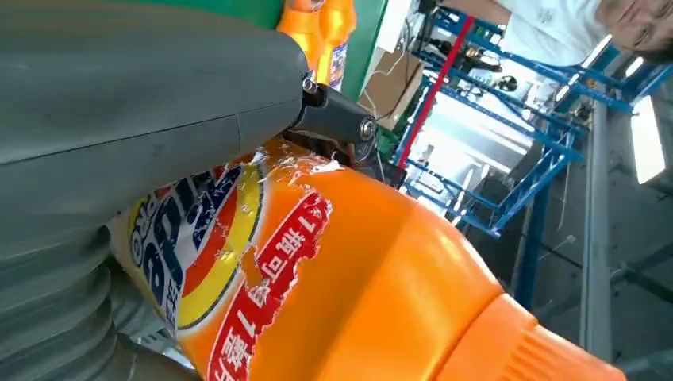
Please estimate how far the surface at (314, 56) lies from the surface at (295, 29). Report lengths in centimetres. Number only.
6.3
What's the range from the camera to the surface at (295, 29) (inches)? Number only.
17.7
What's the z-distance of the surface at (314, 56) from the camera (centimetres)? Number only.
50.8
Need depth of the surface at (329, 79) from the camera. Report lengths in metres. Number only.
0.601
